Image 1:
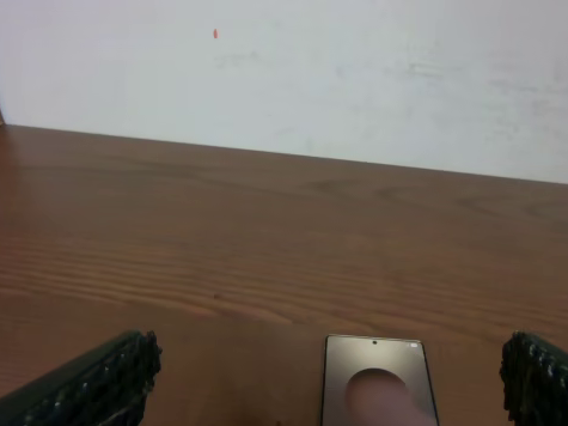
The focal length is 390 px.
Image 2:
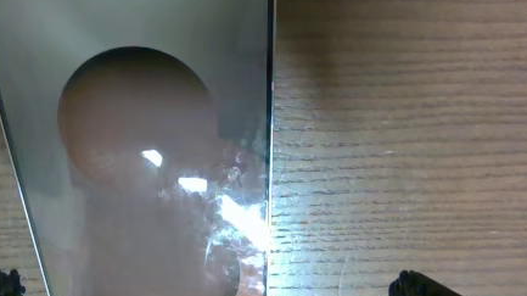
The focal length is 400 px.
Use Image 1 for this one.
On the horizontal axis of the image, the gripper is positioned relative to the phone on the left.
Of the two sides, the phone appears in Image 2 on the left.
